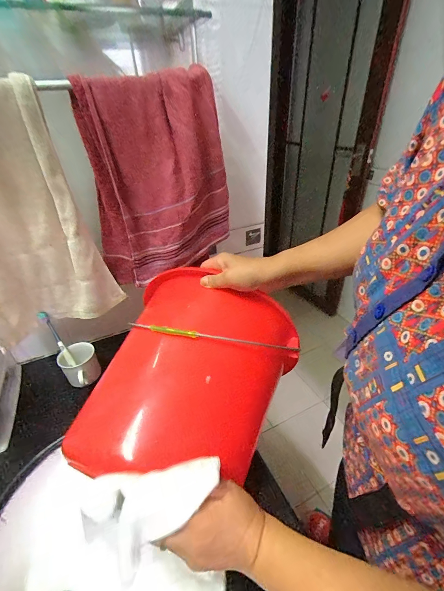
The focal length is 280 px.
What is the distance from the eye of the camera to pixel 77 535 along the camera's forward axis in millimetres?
634

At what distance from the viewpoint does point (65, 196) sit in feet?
1.56

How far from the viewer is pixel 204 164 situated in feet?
1.74

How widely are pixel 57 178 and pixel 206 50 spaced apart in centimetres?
35.2

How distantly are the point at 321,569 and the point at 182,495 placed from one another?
139 millimetres

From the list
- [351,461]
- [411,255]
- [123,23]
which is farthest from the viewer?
[123,23]

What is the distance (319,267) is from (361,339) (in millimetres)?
166

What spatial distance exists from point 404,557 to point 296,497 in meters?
0.94

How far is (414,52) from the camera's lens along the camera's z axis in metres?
1.11

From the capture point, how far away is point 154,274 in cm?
59.7

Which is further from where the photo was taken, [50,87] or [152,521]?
[50,87]

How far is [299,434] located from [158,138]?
1.33 metres

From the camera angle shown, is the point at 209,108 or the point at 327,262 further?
the point at 209,108

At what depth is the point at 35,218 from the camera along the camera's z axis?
498mm

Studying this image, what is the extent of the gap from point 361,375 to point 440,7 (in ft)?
5.09

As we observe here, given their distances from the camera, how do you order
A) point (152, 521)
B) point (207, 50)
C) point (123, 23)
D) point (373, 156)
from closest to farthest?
point (152, 521) → point (123, 23) → point (207, 50) → point (373, 156)

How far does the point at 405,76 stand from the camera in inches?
46.22

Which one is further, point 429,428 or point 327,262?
point 327,262

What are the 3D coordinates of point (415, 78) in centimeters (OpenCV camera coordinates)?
(82.1, -92.4, 118.2)

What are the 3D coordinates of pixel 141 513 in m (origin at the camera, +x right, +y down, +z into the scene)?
(-0.077, 0.209, 0.267)

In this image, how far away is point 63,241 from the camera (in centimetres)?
53.7

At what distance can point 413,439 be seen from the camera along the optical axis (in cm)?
18.7

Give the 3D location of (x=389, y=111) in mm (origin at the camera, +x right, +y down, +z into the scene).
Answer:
(772, -850, 1281)
